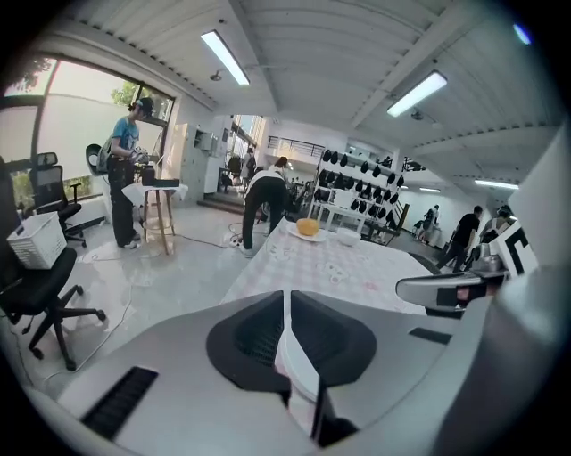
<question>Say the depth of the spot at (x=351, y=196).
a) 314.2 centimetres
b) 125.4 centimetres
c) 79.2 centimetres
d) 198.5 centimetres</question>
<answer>d)</answer>
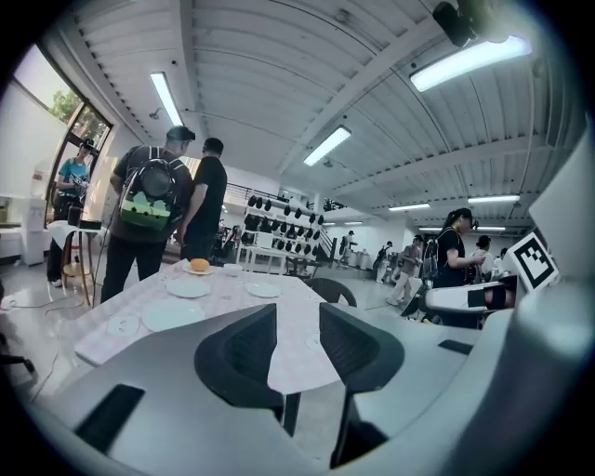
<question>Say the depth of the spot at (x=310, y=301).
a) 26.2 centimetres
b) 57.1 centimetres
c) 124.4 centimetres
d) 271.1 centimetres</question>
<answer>b)</answer>
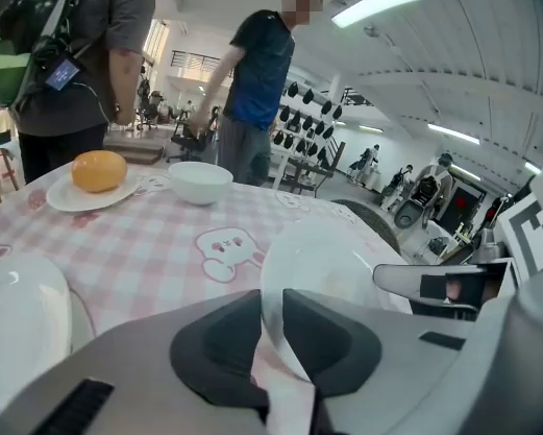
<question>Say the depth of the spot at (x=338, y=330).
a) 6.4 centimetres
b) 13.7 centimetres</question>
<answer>a)</answer>
